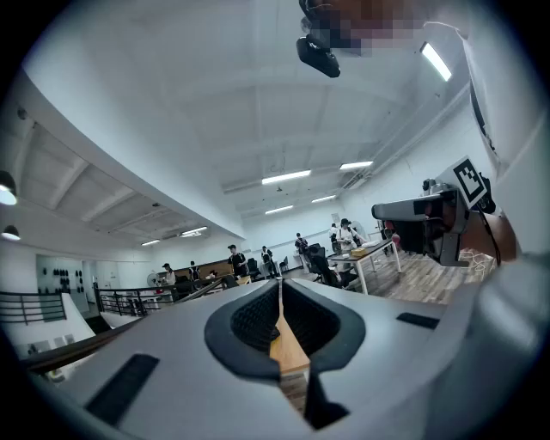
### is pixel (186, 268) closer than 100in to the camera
No

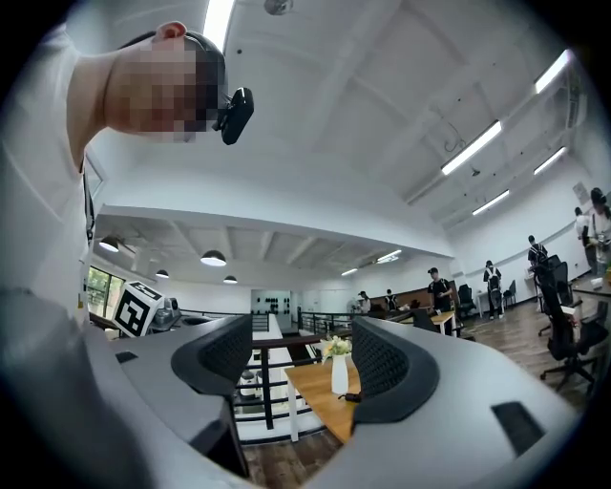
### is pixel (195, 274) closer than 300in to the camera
Yes

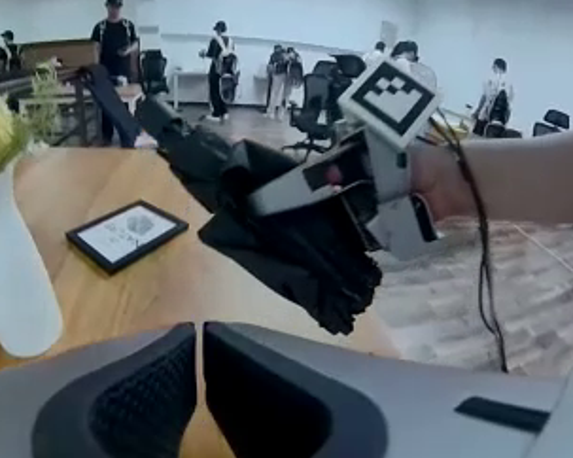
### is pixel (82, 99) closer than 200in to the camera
Yes

